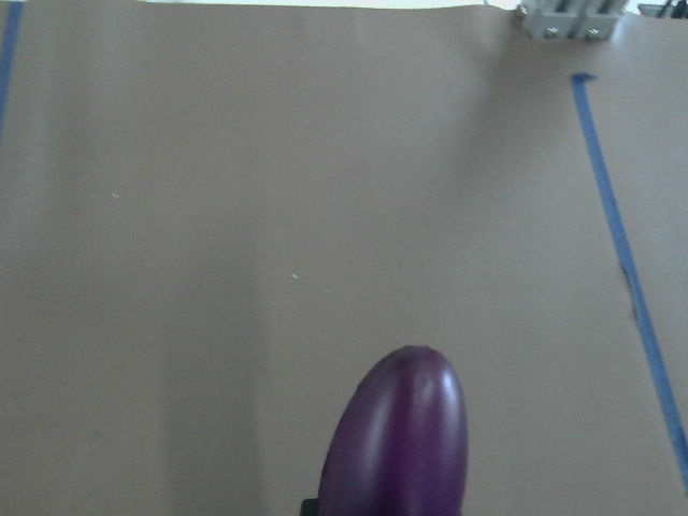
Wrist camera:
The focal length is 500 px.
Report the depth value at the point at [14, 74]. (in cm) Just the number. 33
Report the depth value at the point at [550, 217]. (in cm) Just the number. 33
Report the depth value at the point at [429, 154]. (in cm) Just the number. 34
